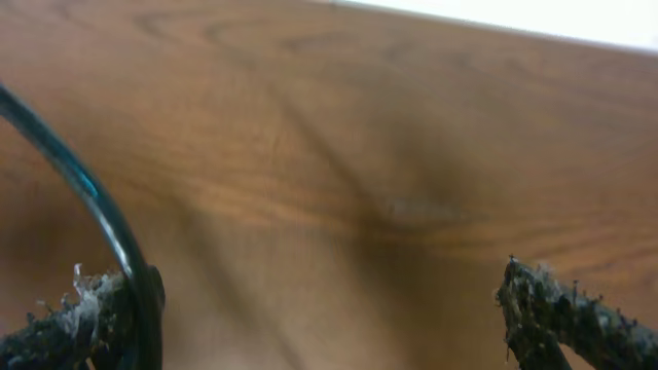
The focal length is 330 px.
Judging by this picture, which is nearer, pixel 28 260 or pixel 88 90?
pixel 28 260

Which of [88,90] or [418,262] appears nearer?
[418,262]

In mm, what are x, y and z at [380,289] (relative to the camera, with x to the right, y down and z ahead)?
(51, 98, 308)

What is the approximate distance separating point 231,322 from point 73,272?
5.97 inches

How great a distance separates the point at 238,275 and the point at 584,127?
443 millimetres

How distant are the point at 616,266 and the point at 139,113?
533 millimetres

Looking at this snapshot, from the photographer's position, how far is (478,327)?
0.979 feet

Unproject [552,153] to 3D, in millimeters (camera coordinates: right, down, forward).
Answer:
(268, -35, 390)

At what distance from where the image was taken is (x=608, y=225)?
0.35 meters

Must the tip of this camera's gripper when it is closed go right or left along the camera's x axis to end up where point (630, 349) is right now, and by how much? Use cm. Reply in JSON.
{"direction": "right", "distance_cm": 5.4}

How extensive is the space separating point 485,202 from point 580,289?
0.383 feet

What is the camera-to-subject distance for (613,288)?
1.056 ft

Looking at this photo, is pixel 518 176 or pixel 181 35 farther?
pixel 181 35

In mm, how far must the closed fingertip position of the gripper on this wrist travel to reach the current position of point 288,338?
217

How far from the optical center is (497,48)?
1.522 feet

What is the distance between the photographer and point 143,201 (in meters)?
0.33

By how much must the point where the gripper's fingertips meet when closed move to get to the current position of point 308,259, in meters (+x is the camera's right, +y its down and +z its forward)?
(-0.016, 0.037, 0.222)

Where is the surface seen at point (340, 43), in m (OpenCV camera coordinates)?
(0.020, -0.188, 0.449)

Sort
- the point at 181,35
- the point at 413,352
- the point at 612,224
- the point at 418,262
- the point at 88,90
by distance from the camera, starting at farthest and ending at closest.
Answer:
1. the point at 181,35
2. the point at 88,90
3. the point at 612,224
4. the point at 418,262
5. the point at 413,352

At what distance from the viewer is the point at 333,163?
365mm

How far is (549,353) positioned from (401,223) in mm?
260

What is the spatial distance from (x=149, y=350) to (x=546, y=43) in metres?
0.59

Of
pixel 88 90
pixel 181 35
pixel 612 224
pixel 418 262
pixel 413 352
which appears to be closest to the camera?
pixel 413 352

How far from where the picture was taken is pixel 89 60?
0.41 m

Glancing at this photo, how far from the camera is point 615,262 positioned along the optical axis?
33.4cm

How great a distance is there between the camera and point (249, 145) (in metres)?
0.37

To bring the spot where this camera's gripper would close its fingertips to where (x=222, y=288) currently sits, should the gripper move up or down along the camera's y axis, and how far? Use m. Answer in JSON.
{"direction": "down", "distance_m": 0.060}
